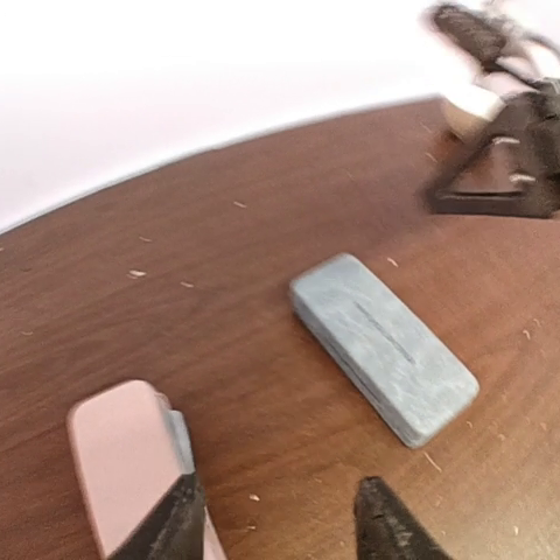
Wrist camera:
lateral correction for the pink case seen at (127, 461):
left
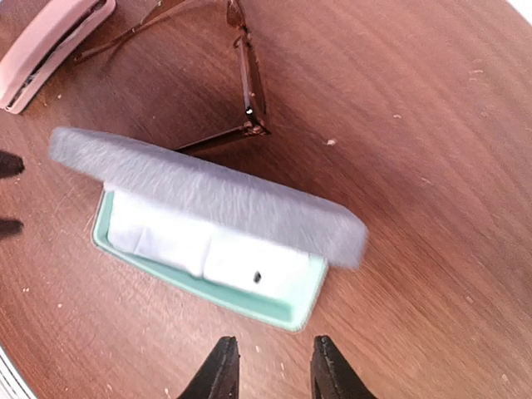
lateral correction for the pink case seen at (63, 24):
left
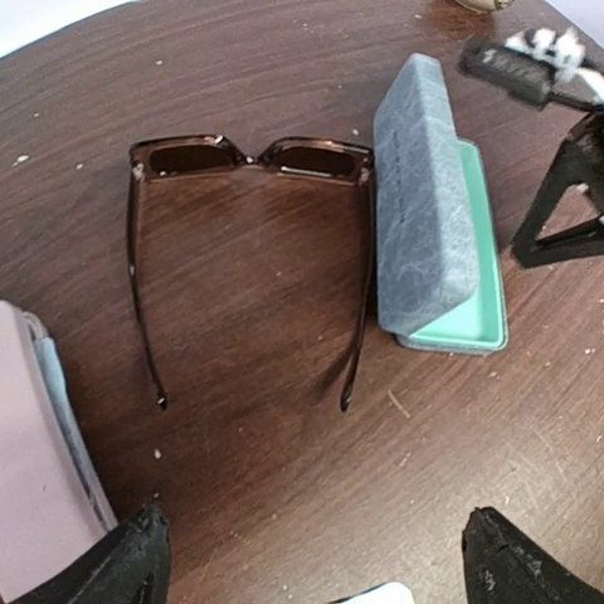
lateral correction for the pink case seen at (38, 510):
left
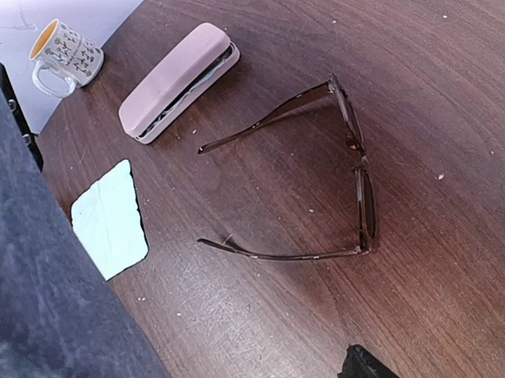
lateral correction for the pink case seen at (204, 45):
left
